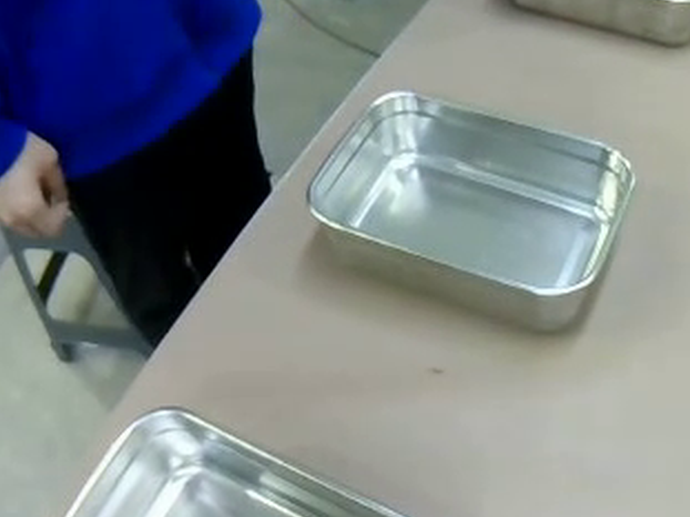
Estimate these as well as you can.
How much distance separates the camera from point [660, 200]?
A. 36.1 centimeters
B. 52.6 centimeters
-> B. 52.6 centimeters
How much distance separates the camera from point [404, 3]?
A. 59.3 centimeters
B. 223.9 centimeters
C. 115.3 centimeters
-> B. 223.9 centimeters
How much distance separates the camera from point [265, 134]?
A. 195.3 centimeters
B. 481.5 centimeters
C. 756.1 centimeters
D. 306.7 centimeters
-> A. 195.3 centimeters
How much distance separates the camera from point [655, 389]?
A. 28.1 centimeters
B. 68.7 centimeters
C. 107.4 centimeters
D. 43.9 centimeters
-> D. 43.9 centimeters
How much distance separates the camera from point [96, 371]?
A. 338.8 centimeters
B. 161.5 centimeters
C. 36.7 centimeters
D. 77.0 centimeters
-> B. 161.5 centimeters
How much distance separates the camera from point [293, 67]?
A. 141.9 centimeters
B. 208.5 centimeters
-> B. 208.5 centimeters
